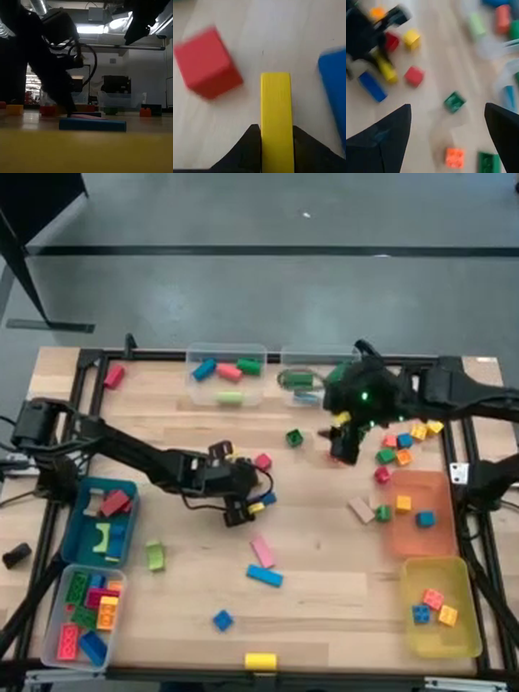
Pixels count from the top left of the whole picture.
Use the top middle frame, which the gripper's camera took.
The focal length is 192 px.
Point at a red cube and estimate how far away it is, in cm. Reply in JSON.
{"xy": [206, 62], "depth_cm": 10.7}
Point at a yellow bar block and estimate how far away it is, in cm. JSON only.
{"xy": [276, 105], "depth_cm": 8.6}
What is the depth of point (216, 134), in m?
0.125
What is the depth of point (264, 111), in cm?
8.6
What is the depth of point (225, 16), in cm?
15.0
